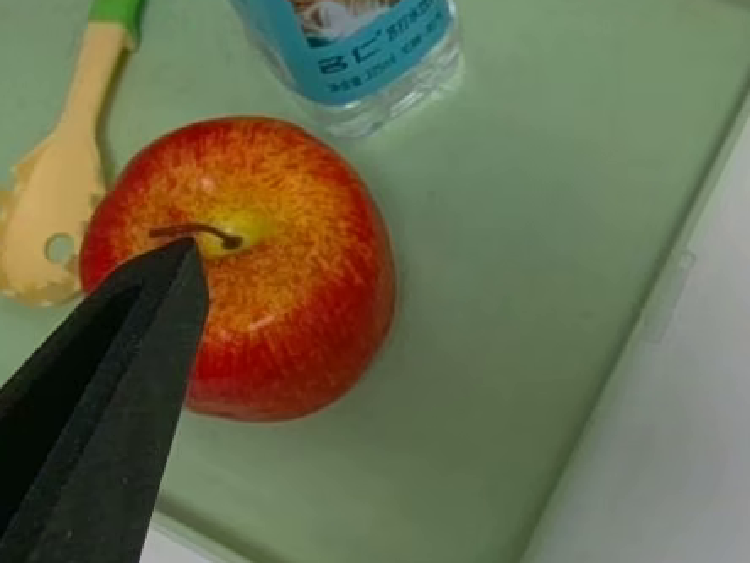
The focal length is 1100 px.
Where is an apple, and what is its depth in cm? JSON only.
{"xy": [239, 183], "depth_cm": 27.2}
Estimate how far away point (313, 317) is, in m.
0.27
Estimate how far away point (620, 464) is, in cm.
31.1
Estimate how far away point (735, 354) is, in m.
0.32
